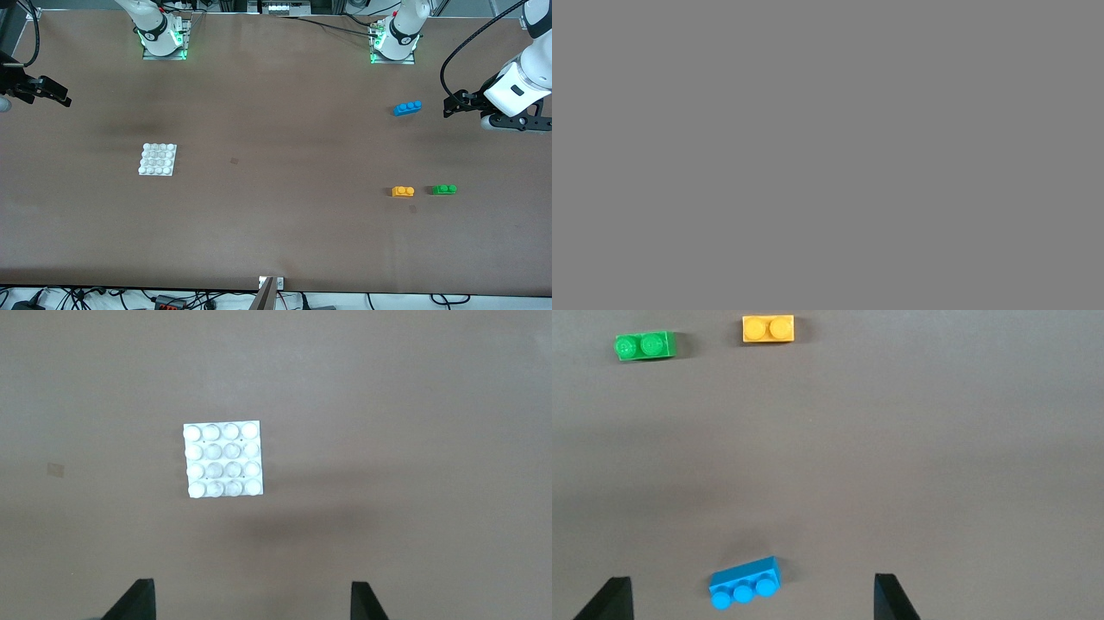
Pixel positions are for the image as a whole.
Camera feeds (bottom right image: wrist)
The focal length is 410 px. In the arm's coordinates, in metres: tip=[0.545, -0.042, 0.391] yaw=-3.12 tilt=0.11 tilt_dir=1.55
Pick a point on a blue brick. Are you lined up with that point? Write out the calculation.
Blue brick: at (745, 583)
Spot straight below the gripper: (774, 415)
Error right in the picture ≈ -0.045 m
Error up in the picture ≈ -0.228 m
Picture right, in the arm's axes = (cos(yaw), sin(yaw)) = (cos(-3.12), sin(-3.12)) = (-1.000, -0.022)
Picture up, in the arm's axes = (-sin(yaw), cos(yaw)) = (0.022, -1.000)
Move = error right × picture right + error up × picture up = -0.045 × (-1.000, -0.022) + (-0.228) × (0.022, -1.000) = (0.040, 0.229) m
Goal = tip + move = (0.545, -0.042) + (0.040, 0.229) = (0.585, 0.187) m
Distance to move = √(0.040² + 0.229²) = 0.232 m
Lined up (within 0.02 m)? 0.232 ≥ 0.02, so no
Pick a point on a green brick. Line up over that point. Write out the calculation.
Green brick: at (644, 345)
Spot straight below the gripper: (774, 415)
Error right in the picture ≈ -0.155 m
Error up in the picture ≈ 0.097 m
Picture right, in the arm's axes = (cos(yaw), sin(yaw)) = (cos(-3.12), sin(-3.12)) = (-1.000, -0.022)
Picture up, in the arm's axes = (-sin(yaw), cos(yaw)) = (0.022, -1.000)
Move = error right × picture right + error up × picture up = -0.155 × (-1.000, -0.022) + 0.097 × (0.022, -1.000) = (0.157, -0.094) m
Goal = tip + move = (0.545, -0.042) + (0.157, -0.094) = (0.702, -0.136) m
Distance to move = √(0.157² + (-0.094)²) = 0.183 m
Lined up to begin with (within 0.02 m)? 0.183 ≥ 0.02, so no
